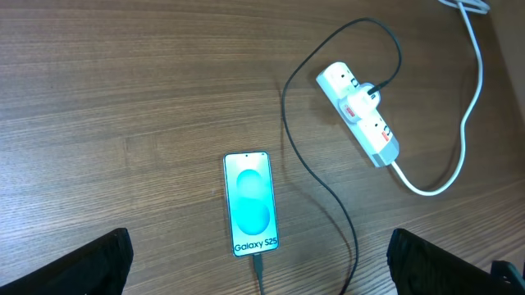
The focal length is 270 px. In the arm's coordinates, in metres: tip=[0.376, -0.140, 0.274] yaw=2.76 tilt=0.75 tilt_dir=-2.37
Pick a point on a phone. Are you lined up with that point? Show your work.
Phone: at (250, 201)
Spot straight below the gripper: (186, 215)
Error right in the picture ≈ 0.088 m
Error up in the picture ≈ 0.020 m
Picture right, in the arm's axes = (cos(yaw), sin(yaw)) = (cos(2.76), sin(2.76)) = (-0.928, 0.372)
Picture up, in the arm's axes = (-sin(yaw), cos(yaw)) = (-0.372, -0.928)
Move = error right · picture right + error up · picture up = 0.088 · (-0.928, 0.372) + 0.020 · (-0.372, -0.928) = (-0.089, 0.014) m
Target = tip + move = (0.376, -0.140) + (-0.089, 0.014) = (0.287, -0.126) m
Length of the move = √((-0.089)² + 0.014²) = 0.090 m
Lined up (within 0.02 m)? 0.090 ≥ 0.02, so no
